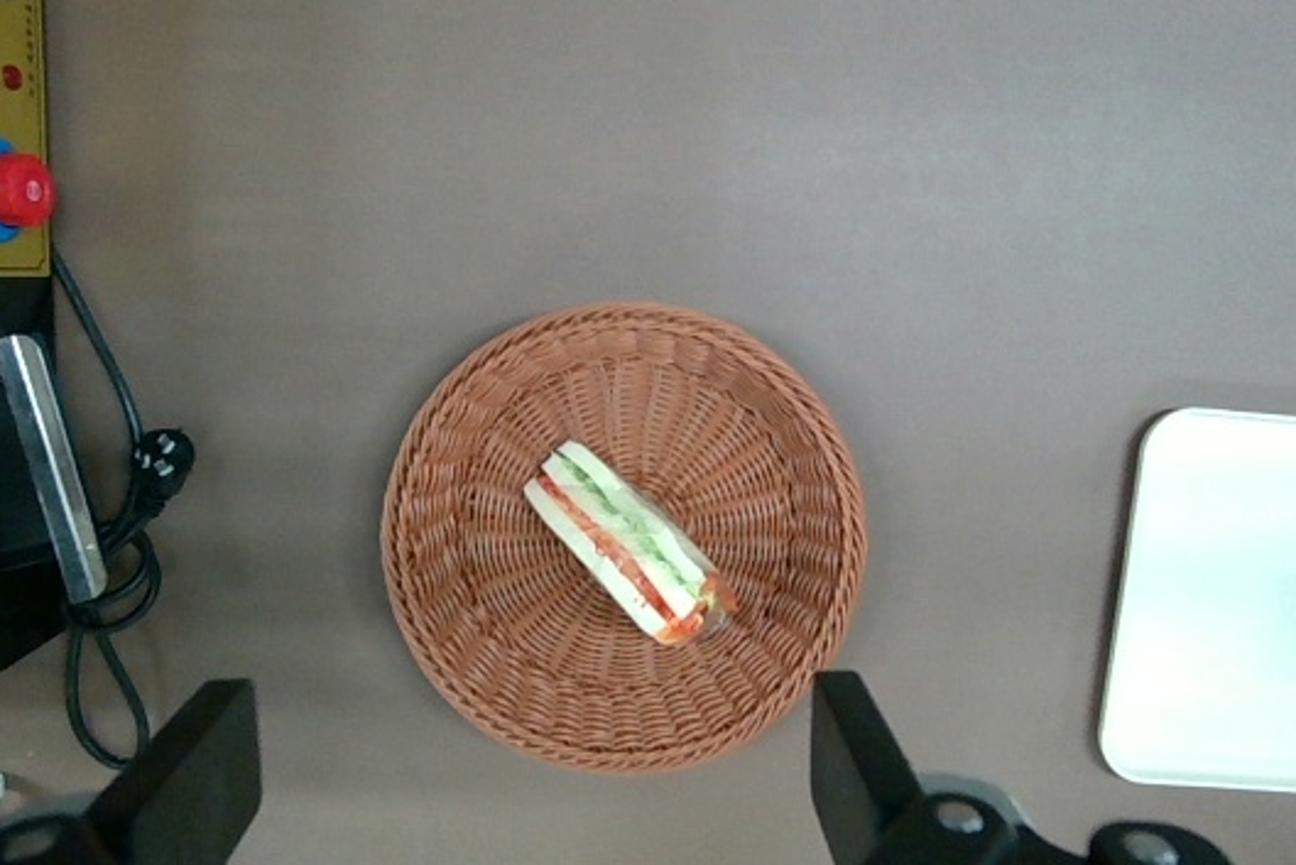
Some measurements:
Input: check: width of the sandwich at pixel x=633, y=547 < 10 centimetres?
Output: yep
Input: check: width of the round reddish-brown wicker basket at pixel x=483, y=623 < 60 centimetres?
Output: yep
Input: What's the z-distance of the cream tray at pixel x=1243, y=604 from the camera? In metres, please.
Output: approximately 0.657 metres
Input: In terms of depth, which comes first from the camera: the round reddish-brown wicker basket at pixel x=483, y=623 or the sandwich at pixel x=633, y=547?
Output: the sandwich
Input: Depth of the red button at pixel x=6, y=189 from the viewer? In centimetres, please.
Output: approximately 52.2 centimetres
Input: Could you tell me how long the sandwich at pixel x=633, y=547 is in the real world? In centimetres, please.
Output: approximately 14.5 centimetres
